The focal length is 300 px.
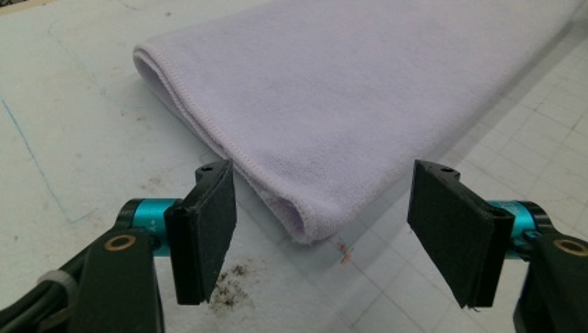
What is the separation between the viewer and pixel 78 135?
18.4 cm

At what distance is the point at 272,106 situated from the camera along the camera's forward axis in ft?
0.597

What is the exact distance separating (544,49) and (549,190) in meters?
0.163

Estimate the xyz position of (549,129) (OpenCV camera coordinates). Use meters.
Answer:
(0.169, -0.024, 0.198)

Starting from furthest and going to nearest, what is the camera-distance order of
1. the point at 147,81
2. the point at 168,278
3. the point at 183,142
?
the point at 147,81
the point at 183,142
the point at 168,278

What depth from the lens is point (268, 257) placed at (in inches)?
5.57

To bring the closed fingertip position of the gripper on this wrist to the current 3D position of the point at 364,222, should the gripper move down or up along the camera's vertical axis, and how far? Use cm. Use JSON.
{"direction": "down", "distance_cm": 2.1}

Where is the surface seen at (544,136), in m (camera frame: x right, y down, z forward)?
(0.162, -0.019, 0.193)

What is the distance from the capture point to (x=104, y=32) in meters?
0.259

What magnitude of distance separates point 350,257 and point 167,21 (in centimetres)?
26.1

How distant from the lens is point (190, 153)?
0.583ft

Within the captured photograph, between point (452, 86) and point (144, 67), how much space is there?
209 millimetres

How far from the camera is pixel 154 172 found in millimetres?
168

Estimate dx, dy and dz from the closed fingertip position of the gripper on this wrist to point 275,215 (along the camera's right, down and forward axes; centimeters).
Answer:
(-1.9, 1.8, 4.1)

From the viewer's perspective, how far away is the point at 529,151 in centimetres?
18.5

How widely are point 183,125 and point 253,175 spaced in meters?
0.077

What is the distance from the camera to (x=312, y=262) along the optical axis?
0.140 m

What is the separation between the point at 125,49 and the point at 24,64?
7.2 centimetres

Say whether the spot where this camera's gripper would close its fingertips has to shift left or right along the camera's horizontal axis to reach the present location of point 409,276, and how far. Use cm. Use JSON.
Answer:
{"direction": "right", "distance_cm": 4.3}

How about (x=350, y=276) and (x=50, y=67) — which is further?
(x=50, y=67)

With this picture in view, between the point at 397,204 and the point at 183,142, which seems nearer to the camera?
the point at 397,204

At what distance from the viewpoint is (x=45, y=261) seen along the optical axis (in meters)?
0.136

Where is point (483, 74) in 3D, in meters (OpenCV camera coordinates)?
(0.136, -0.067, 0.215)

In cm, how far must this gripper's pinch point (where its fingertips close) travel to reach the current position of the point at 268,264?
5.1

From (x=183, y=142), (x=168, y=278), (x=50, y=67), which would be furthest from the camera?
(x=50, y=67)

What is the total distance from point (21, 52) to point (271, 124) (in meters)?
0.224

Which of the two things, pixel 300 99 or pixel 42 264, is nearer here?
pixel 42 264
